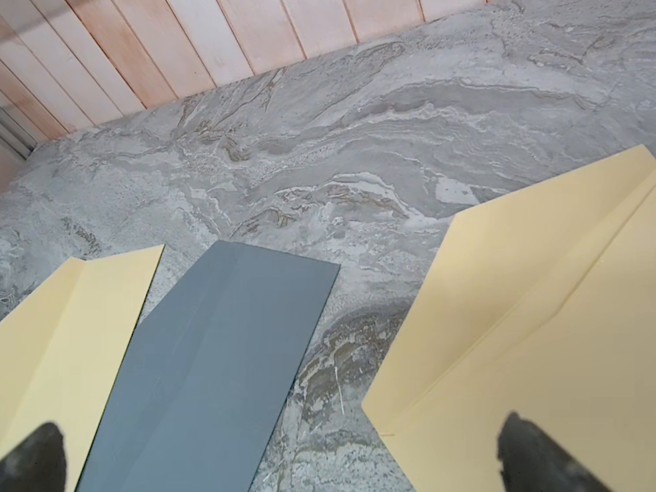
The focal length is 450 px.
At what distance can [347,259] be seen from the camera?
34.1 centimetres

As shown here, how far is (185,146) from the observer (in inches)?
20.93

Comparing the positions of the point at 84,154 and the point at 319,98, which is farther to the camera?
the point at 84,154

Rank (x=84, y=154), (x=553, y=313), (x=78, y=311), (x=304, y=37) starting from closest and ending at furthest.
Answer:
(x=553, y=313) < (x=78, y=311) < (x=304, y=37) < (x=84, y=154)

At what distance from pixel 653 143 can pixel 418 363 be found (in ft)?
0.66

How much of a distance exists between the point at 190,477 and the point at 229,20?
0.46 metres

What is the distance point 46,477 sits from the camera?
87 millimetres

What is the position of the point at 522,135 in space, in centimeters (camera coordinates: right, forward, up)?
(14.3, 34.0, 7.8)

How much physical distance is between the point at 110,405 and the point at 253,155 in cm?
25.2

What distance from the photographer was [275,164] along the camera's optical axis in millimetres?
439

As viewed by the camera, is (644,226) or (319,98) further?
(319,98)

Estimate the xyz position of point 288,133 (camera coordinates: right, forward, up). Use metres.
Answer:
(-0.043, 0.459, 0.112)

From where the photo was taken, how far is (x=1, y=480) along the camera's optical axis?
0.248ft

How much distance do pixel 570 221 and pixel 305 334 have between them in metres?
0.18

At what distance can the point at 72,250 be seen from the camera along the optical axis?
50.3 cm

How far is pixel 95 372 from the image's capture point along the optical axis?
1.242 feet

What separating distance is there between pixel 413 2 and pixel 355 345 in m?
0.35

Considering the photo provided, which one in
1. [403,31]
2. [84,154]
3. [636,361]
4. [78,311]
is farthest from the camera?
[84,154]

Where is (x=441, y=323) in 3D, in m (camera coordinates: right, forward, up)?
(0.064, 0.271, -0.040)

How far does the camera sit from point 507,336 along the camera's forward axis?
0.878 ft

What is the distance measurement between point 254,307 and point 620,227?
0.804ft

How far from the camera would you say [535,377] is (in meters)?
0.25

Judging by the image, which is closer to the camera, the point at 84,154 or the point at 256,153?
the point at 256,153
